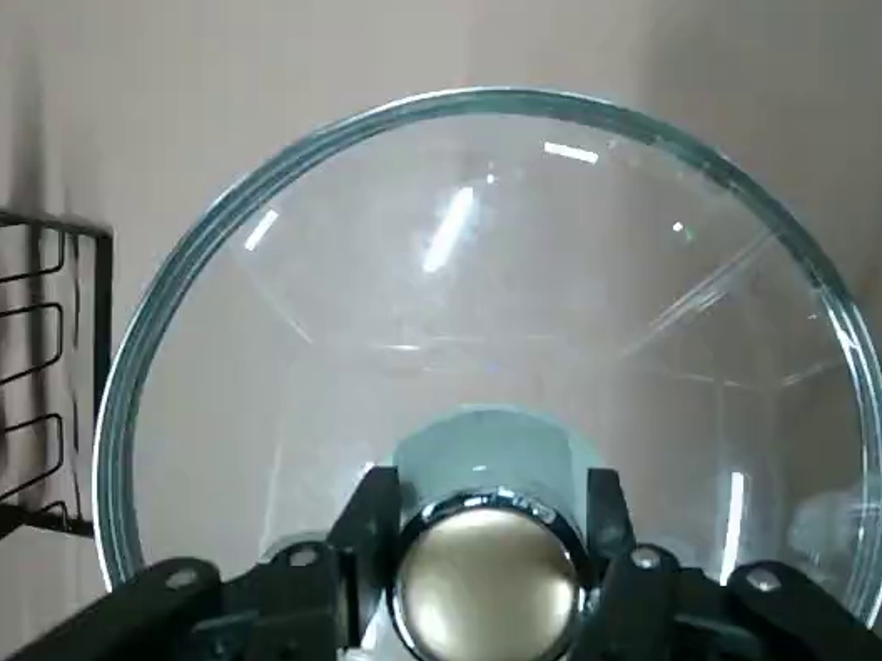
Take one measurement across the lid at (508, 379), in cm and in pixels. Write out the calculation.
True size ≈ 22.5 cm
Edges: (106, 393), (877, 368)
Size in pixels = √((877 − 106)² + (393 − 368)²) = 771 px
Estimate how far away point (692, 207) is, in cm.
35.0
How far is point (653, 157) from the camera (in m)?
0.207
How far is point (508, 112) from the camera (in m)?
0.201
